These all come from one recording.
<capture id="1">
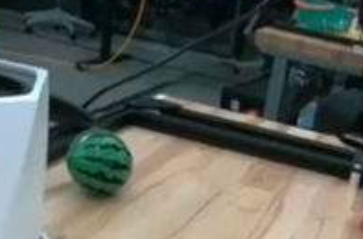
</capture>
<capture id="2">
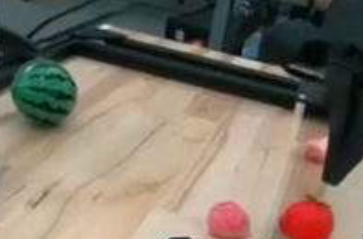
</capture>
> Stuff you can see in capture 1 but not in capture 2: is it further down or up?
up
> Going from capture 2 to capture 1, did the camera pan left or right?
left
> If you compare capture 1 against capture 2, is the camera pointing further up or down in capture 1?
up
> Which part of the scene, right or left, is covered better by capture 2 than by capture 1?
right
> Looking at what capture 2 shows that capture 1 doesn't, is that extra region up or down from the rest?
down
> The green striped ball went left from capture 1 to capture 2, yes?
yes
